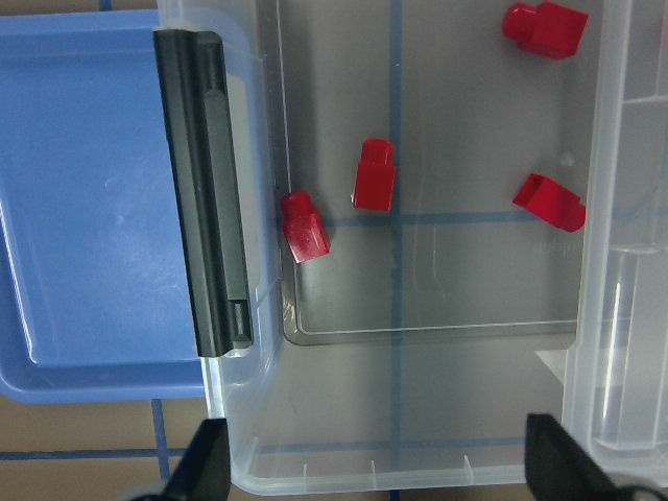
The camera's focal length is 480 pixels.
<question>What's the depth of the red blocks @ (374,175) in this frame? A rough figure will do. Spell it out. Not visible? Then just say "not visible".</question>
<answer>Fifteen inches</answer>
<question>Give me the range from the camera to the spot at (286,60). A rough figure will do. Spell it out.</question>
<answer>Sixteen inches</answer>
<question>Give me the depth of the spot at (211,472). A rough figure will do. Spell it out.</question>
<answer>Five inches</answer>
